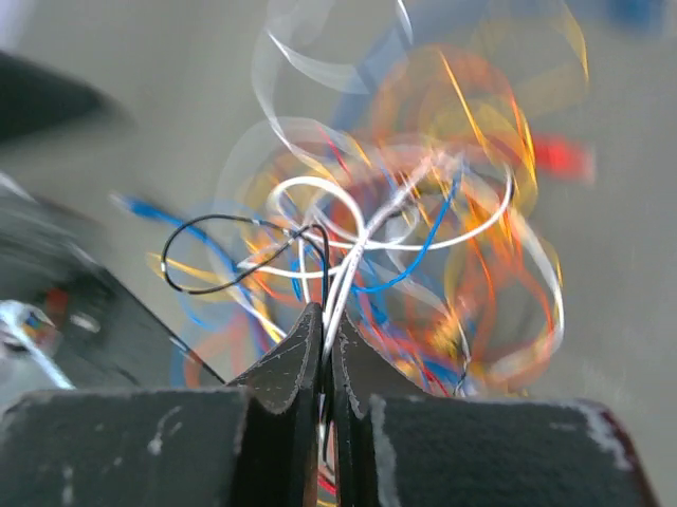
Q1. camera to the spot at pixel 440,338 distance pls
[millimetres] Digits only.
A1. 286

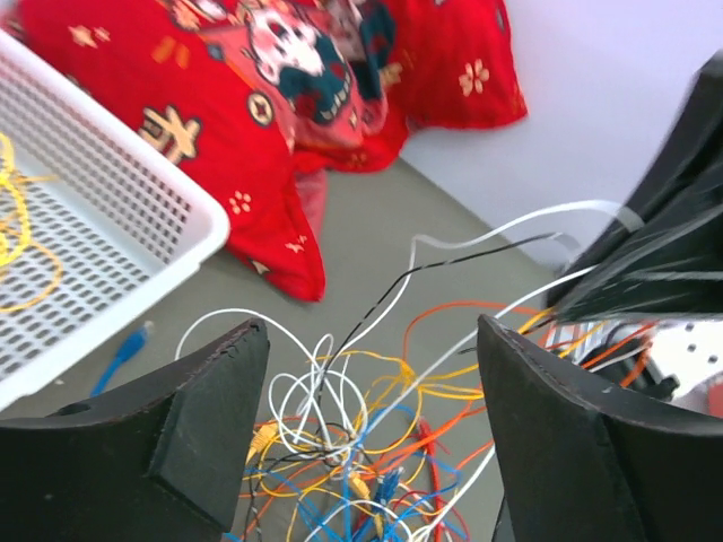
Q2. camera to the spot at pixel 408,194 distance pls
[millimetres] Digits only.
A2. 708

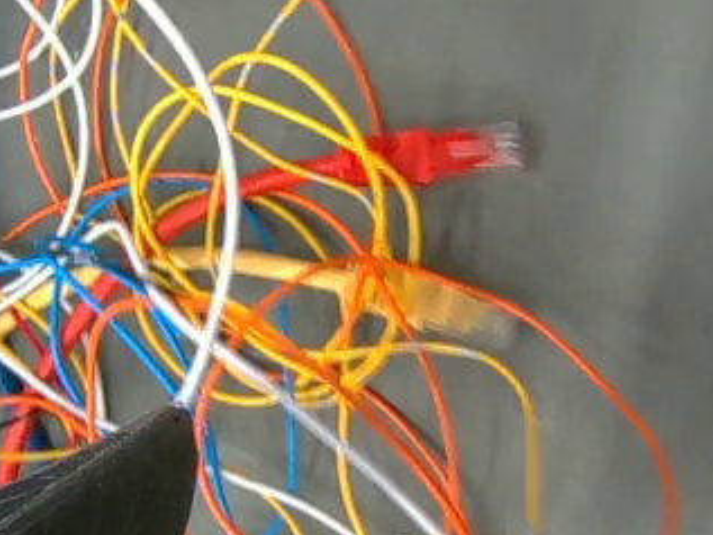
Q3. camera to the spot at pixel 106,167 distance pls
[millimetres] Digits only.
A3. 256

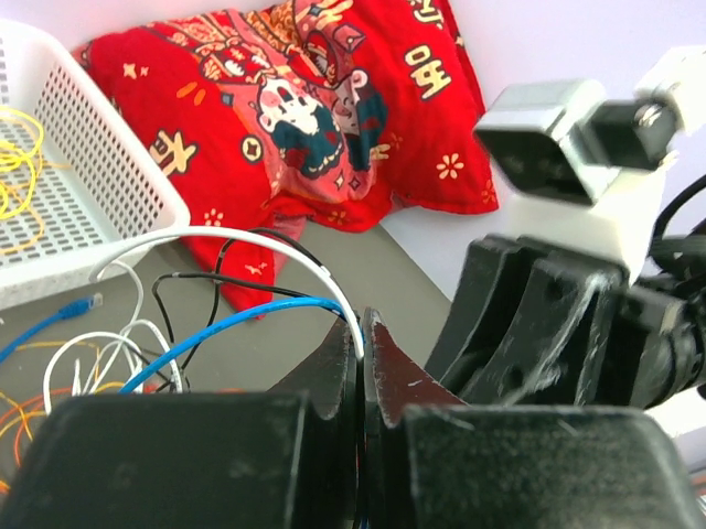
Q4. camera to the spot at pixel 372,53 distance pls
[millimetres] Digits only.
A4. 635

